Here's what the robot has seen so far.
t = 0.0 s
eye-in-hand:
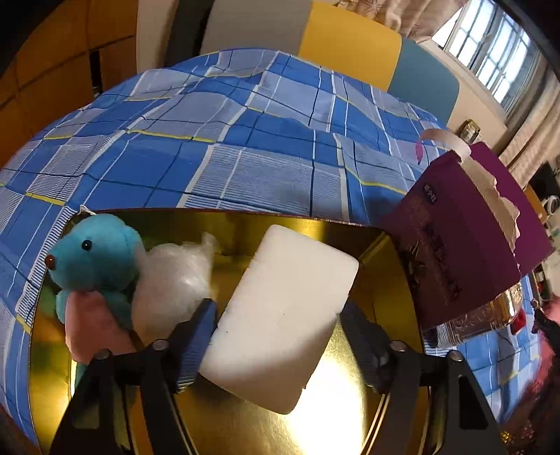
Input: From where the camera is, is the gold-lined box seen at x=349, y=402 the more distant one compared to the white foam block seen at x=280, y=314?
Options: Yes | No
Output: Yes
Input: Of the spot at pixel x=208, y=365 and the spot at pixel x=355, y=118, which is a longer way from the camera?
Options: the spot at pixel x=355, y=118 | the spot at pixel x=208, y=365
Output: the spot at pixel x=355, y=118
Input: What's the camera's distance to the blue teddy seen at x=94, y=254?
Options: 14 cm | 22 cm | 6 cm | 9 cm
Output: 9 cm
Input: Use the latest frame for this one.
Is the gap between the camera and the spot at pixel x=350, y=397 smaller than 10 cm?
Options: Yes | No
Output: No
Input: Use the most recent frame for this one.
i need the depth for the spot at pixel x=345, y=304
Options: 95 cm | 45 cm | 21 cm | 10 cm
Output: 10 cm
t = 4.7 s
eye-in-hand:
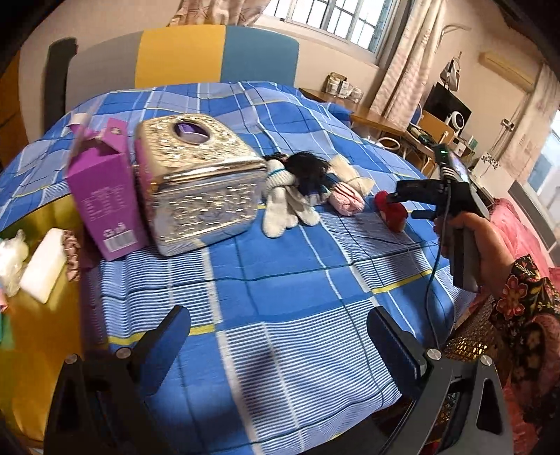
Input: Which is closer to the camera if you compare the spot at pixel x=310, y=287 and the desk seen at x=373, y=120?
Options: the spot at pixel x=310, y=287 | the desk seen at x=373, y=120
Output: the spot at pixel x=310, y=287
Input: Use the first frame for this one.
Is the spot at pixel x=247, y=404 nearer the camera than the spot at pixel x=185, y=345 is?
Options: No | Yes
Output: No
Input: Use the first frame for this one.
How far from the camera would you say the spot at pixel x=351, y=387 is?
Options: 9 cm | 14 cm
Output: 14 cm
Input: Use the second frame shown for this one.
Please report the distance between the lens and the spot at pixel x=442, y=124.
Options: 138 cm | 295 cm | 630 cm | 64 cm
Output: 138 cm
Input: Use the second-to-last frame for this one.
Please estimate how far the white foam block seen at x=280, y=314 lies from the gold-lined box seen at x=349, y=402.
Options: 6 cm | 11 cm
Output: 11 cm
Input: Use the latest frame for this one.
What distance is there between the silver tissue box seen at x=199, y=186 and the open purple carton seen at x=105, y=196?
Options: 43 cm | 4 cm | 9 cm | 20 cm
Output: 9 cm
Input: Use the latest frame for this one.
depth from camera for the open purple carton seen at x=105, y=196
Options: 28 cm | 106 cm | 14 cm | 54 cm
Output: 14 cm
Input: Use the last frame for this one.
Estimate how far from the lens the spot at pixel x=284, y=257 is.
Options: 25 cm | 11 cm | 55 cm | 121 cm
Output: 25 cm
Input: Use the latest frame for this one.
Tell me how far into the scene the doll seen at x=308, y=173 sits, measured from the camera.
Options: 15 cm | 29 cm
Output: 29 cm
